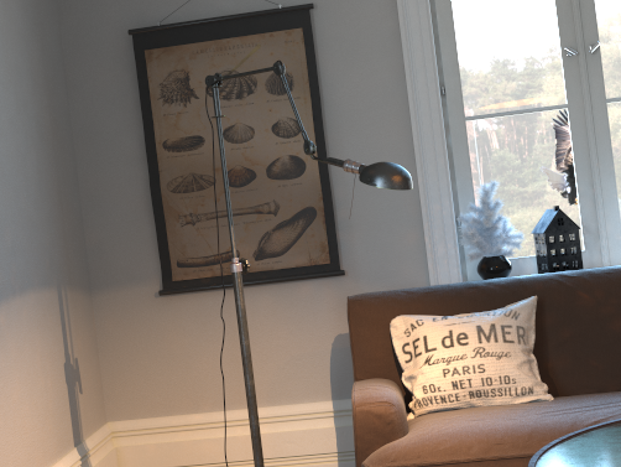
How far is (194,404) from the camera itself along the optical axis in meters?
4.66

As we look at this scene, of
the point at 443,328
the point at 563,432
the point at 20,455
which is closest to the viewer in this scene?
the point at 563,432

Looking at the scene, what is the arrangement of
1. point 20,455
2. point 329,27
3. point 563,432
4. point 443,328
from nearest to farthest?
point 563,432
point 20,455
point 443,328
point 329,27

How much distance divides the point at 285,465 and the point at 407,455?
53.9 inches

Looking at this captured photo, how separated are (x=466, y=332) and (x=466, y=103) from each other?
1.21 metres

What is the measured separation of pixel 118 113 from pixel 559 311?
200cm

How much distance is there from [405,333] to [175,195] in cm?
126

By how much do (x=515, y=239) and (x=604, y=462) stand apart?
78.0 inches

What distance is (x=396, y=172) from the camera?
3086 mm

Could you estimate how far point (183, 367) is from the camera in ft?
15.3

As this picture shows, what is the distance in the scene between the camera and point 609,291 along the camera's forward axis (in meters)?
3.95

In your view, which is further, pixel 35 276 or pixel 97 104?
pixel 97 104

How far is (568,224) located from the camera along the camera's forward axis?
442 cm

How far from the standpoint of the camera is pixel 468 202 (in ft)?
15.2

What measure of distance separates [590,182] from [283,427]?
5.31ft

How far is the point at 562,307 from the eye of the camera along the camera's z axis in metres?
3.95

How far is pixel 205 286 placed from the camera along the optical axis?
4607mm

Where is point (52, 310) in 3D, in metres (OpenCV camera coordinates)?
(-0.98, 0.29, 4.10)

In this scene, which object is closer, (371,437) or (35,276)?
(371,437)

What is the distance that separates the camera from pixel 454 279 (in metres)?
4.58

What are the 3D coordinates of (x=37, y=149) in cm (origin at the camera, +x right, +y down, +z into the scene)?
(-105, -32, 414)

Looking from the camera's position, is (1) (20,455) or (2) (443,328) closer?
(1) (20,455)

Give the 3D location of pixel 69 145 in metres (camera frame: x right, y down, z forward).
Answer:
(-1.02, -0.37, 4.60)
